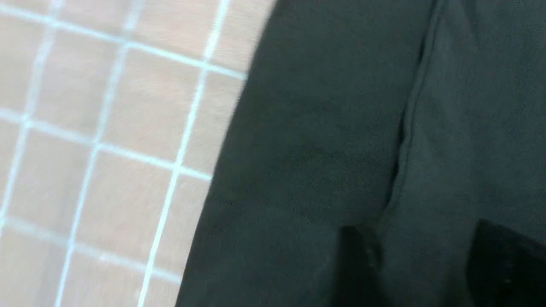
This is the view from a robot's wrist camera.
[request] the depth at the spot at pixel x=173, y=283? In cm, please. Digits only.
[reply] 17.1
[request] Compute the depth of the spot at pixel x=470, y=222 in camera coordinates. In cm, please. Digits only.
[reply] 15.2
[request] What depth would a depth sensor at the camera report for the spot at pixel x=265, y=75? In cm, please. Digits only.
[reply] 16.1
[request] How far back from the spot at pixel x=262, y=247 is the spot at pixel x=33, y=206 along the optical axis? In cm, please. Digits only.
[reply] 2.5
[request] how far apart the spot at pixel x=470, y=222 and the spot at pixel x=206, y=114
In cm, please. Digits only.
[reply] 11.7
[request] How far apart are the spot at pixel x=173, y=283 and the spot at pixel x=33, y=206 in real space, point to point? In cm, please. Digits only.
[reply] 7.8
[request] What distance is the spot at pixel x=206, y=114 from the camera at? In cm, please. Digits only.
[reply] 17.0
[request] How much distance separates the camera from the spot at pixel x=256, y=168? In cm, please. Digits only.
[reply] 16.0
